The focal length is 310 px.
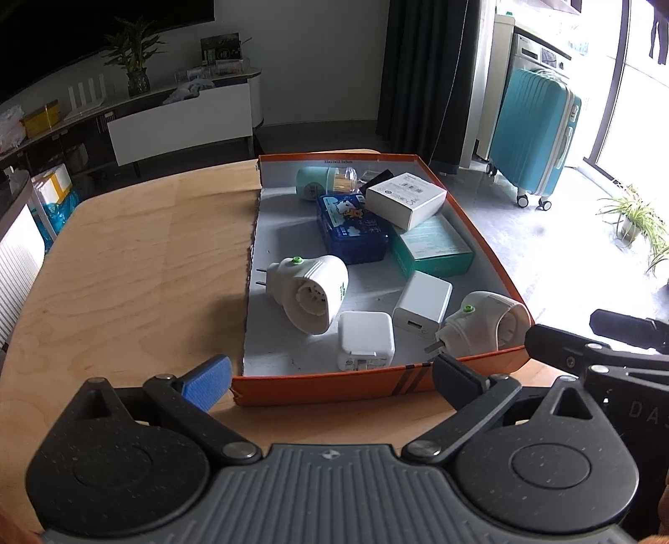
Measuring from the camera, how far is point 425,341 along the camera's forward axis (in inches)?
8.92

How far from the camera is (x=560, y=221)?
3.922 feet

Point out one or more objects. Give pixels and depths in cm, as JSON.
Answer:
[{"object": "orange cardboard tray", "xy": [326, 391], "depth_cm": 18.2}, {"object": "blue tin", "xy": [351, 228], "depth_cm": 27.4}, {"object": "TV cabinet", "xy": [180, 121], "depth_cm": 92.3}, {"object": "wooden table", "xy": [126, 260], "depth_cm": 27.7}, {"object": "mint-green jar", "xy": [322, 180], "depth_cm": 32.7}, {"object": "white box", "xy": [406, 199], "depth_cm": 27.3}]

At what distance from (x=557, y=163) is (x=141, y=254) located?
1386 mm

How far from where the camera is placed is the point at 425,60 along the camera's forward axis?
0.98 meters

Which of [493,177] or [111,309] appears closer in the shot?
[111,309]

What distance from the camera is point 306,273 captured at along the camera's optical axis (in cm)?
21.2

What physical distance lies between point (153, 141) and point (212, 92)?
0.28 meters

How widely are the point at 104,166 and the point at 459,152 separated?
150.2cm

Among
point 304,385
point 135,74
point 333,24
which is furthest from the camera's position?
point 333,24

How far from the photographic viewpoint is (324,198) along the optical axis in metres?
0.30

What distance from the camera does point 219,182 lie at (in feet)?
1.28

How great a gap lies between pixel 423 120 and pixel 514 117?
0.43 metres

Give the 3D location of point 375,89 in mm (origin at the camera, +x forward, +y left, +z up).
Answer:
(1444, -235, 1073)

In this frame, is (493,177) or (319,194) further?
(493,177)

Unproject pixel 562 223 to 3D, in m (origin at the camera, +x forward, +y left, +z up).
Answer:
(1.186, -1.101, 0.312)

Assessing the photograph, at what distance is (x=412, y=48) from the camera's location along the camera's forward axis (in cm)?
100.0

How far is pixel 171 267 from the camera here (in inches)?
10.63
